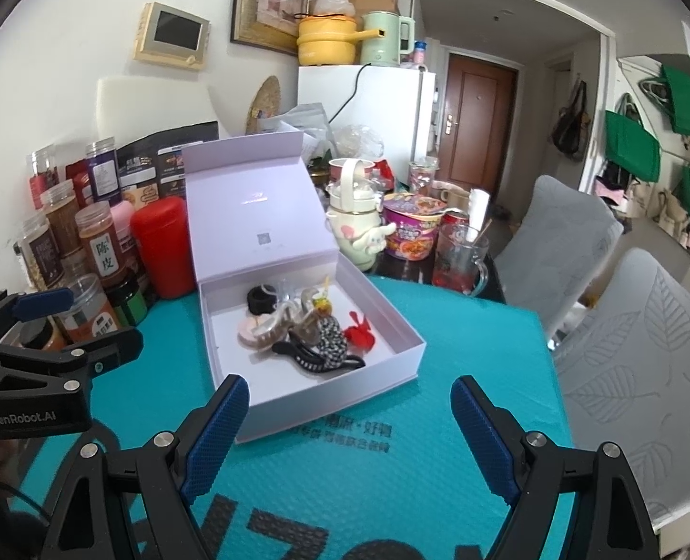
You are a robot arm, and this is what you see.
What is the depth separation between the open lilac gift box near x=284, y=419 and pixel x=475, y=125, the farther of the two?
Around 112.8 inches
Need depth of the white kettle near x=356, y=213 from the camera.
Around 18.1 inches
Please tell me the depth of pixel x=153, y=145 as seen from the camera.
Around 15.7 inches
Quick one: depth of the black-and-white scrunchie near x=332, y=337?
Around 12.7 inches
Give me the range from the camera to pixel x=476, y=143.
Around 127.9 inches
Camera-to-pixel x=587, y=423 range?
Around 11.8 inches
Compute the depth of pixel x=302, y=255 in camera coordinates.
Around 17.2 inches
